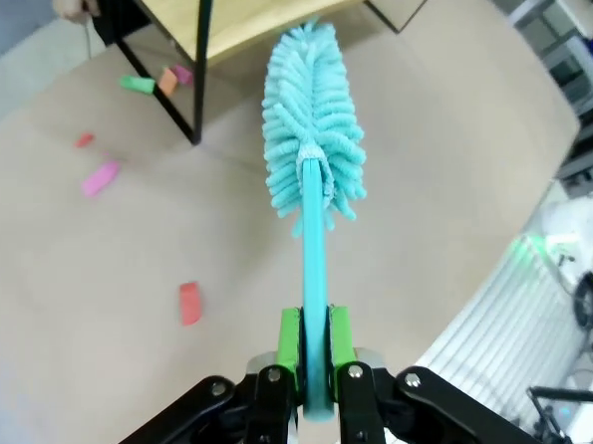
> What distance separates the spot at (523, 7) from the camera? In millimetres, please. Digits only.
1338
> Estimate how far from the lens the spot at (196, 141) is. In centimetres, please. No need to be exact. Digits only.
42
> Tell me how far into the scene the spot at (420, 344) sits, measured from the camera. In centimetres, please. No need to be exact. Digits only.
45
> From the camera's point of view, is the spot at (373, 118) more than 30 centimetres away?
yes
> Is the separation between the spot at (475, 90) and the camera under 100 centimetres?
yes
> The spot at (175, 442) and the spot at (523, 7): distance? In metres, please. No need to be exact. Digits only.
2.07
